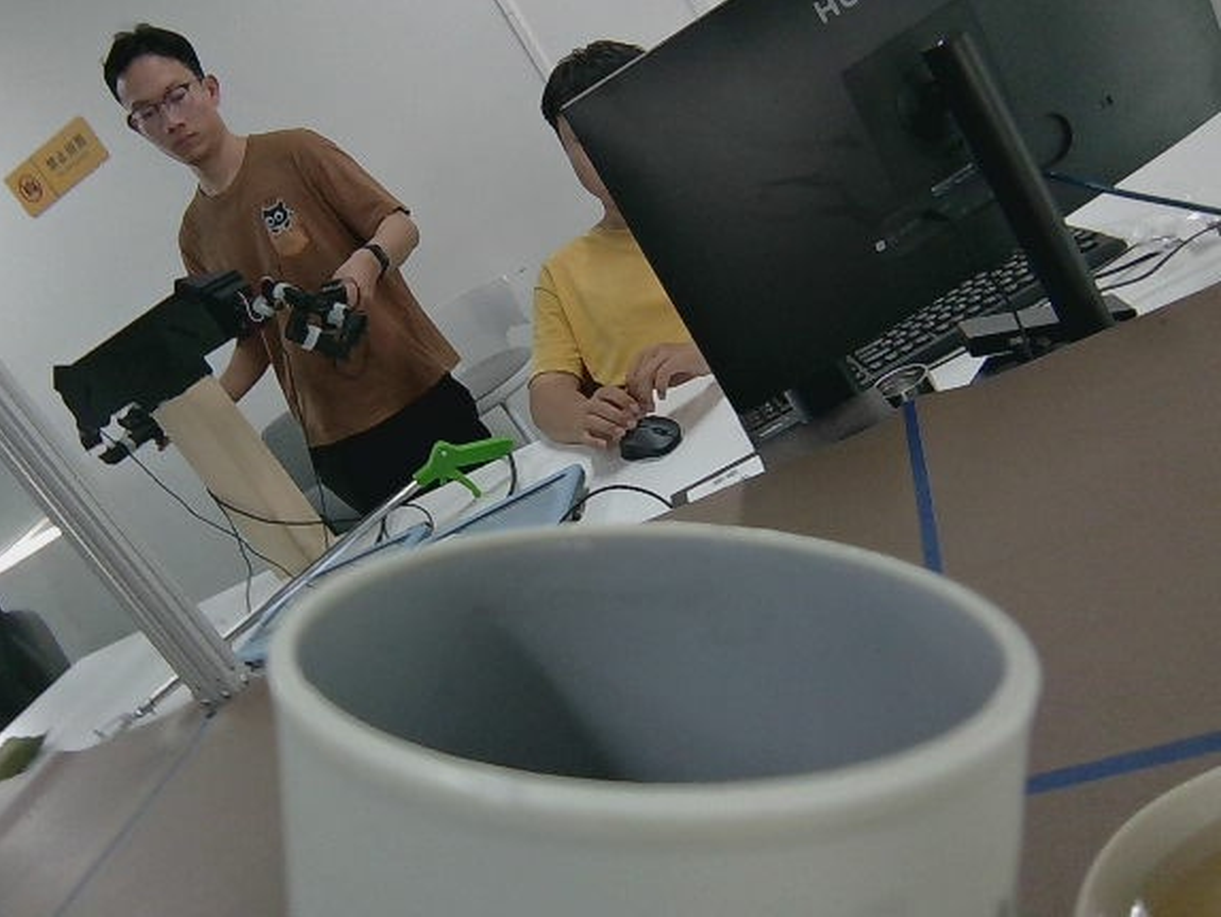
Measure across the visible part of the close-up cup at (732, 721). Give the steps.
Actual size ≈ 7.8 cm
Edges: (277, 721), (1032, 721)
Size in the image = 1032 - 277 = 755 px
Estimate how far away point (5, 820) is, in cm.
119.9
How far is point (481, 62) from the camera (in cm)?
266.4
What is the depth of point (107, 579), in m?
1.075
